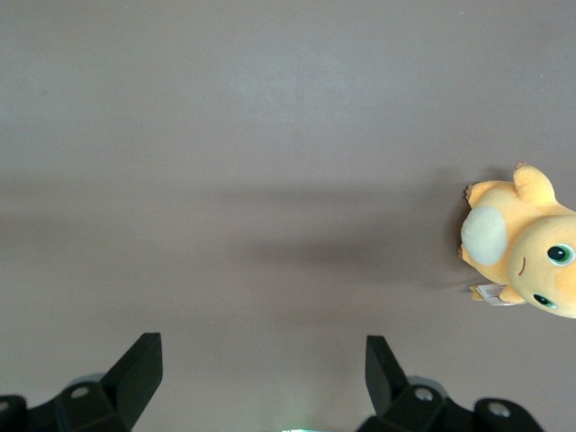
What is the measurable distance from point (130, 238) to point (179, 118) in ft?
0.703

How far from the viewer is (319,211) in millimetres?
573

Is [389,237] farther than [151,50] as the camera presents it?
Yes

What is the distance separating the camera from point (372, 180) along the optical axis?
1.820ft

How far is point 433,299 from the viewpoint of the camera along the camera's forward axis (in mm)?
609

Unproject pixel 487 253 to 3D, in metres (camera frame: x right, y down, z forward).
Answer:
(0.263, 0.054, 0.487)

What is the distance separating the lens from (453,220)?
0.568 meters

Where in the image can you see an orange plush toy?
(527,239)

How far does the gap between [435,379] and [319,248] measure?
395 mm

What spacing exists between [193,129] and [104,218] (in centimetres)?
20.9

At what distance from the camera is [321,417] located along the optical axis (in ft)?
2.250

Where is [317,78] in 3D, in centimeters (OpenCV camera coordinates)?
(3.4, -19.5, 51.6)

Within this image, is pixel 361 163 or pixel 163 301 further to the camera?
pixel 163 301

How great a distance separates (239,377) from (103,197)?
0.395 metres

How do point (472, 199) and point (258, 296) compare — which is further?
point (258, 296)

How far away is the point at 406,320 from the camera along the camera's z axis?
2.038 feet

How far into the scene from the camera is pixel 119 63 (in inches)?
20.38

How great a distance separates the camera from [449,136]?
0.532 metres
